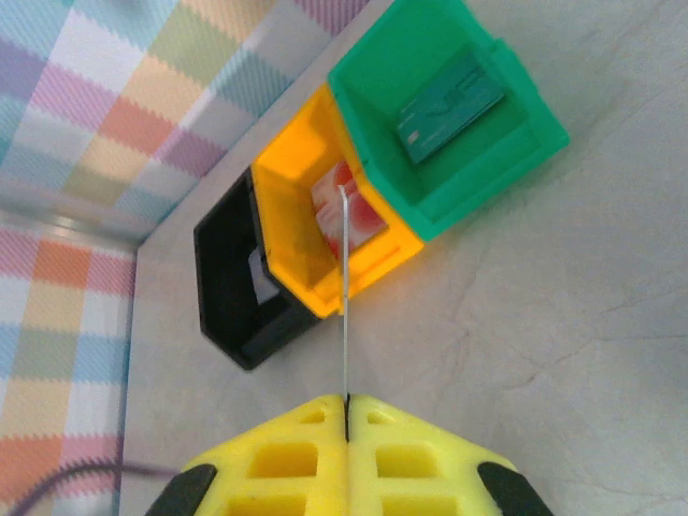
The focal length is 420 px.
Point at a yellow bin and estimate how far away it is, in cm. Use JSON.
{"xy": [314, 142], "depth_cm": 43.1}
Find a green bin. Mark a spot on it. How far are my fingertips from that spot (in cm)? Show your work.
Where the fingertips would meet: at (345, 418), depth: about 9.3 cm
Green bin: at (419, 34), depth: about 35.8 cm
Ahead = object depth - fingertip depth = 35.8 - 9.3 = 26.5 cm
Right of the fingertips: about 6.7 cm
Down from the fingertips: about -22.7 cm
Straight-line distance = sqrt(ahead^2 + right^2 + down^2) = sqrt(26.5^2 + 6.7^2 + (-22.7)^2) = 35.5 cm
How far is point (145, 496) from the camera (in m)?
0.59
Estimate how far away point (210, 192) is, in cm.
69.4
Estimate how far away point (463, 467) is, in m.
0.06
